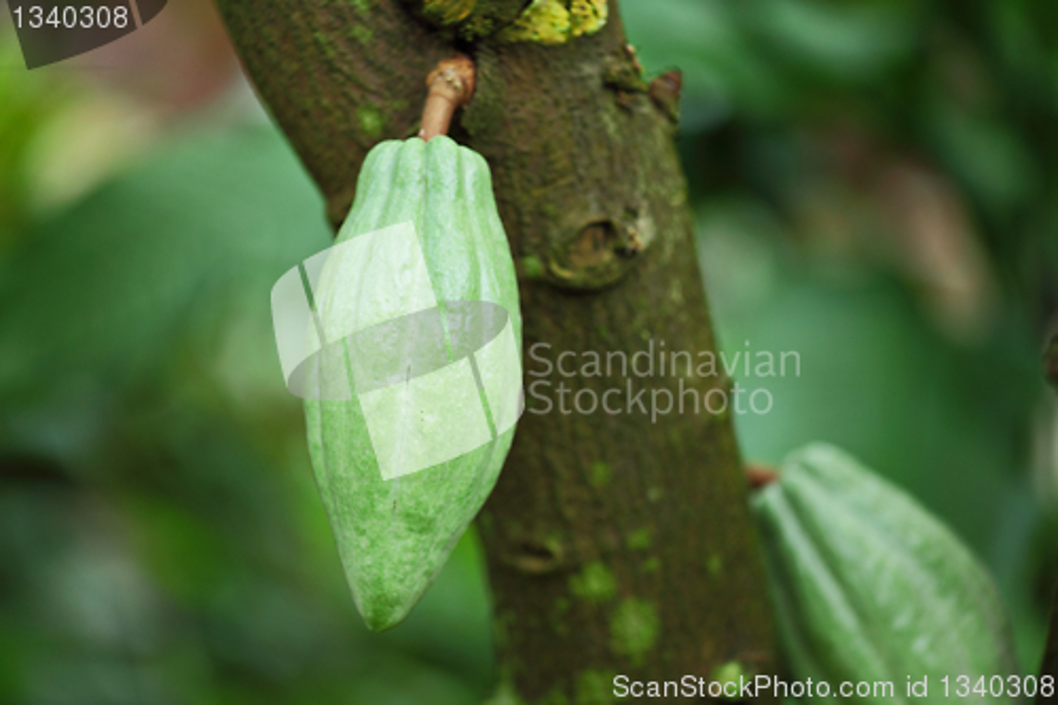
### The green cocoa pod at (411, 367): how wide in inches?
about 2.6 inches

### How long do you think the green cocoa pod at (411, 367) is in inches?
about 6.2 inches

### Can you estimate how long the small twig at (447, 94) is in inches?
about 1.3 inches

